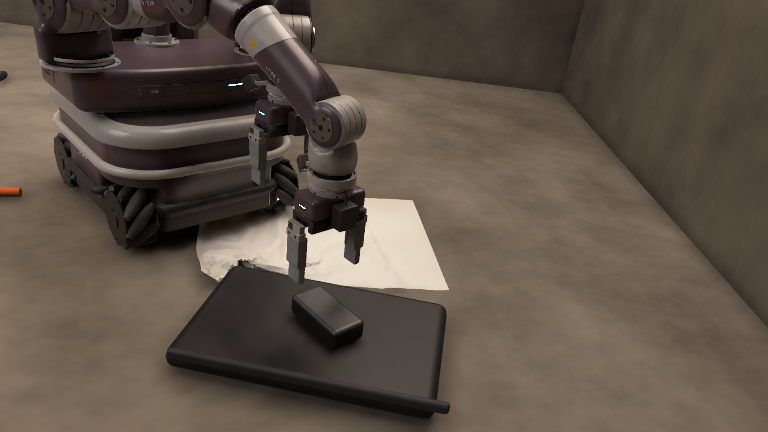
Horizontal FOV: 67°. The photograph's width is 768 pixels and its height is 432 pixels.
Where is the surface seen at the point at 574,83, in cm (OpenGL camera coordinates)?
(84.0, 58.4, -254.7)

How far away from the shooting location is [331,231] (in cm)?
127.0

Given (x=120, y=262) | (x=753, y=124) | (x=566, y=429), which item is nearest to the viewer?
(x=566, y=429)

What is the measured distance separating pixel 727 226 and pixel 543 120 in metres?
1.068

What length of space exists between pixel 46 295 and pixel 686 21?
5.519 feet

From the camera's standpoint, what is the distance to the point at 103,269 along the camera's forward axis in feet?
3.432

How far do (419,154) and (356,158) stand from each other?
38.73 inches

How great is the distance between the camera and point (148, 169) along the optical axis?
41.29 inches

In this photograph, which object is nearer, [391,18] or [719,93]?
[719,93]

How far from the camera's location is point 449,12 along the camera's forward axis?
2598mm

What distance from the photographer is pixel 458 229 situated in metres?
1.350

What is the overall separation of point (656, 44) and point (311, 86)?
142.9 cm

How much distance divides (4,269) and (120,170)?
26.1 centimetres

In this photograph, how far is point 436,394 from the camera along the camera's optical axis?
2.702 ft

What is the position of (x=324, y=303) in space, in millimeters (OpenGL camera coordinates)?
(-94, -138, -913)

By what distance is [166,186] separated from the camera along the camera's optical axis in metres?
1.076

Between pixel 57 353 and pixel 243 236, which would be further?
pixel 243 236

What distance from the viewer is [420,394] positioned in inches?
31.79

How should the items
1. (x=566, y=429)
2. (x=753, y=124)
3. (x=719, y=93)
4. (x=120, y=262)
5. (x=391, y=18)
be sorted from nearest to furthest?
(x=566, y=429), (x=120, y=262), (x=753, y=124), (x=719, y=93), (x=391, y=18)

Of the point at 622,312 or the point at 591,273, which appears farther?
the point at 591,273

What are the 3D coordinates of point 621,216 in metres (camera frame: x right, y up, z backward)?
(0.627, -0.001, -1.526)

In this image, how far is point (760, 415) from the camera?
2.955 ft

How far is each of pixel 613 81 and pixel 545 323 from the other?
1.351 metres
